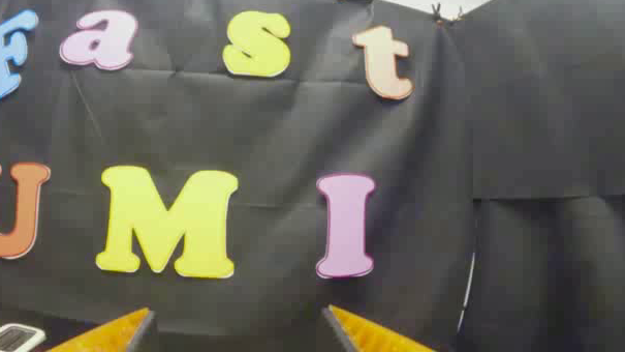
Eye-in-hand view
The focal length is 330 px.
Any idea how far the surface at <45, 256> is from the surface at <36, 119> in centimeters? Return JSON.

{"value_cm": 43.1}

i need the depth for the surface at <147, 120>
(Unit: centimeters) Return JSON.

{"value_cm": 76.2}

Give me the depth of the surface at <36, 119>. (Unit: centimeters) Return JSON.

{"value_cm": 65.8}

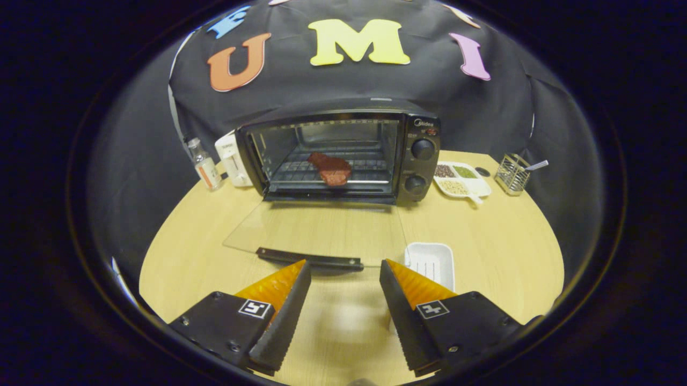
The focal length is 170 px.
Any idea how far the surface at <418, 201> is from the surface at <345, 73> in centimeters? Return JSON.

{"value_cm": 53.3}

i need the depth for the surface at <418, 201>
(Unit: centimeters) Return JSON.

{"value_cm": 31.8}

Give me the depth of the surface at <345, 73>. (Unit: centimeters) Return JSON.

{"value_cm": 44.6}

